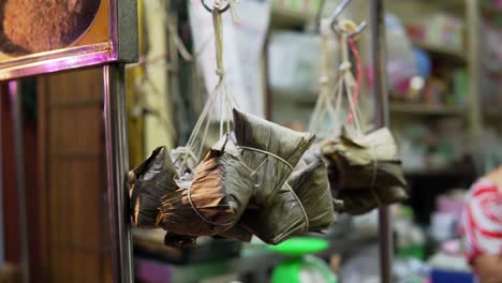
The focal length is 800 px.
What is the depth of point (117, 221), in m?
0.807
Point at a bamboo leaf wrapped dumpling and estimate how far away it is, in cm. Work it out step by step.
Location: (210, 195)
Endpoints: (175, 233), (241, 160)
Apparent span = sqrt((241 - 175)^2 + (233 - 160)^2) = 98 px
Physical span ≈ 9.5 cm
Distance from the camera = focal length * physical span / apparent span = 800 * 9.5 / 98 = 77.6 cm
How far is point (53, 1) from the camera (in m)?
0.831
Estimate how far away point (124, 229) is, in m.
0.808
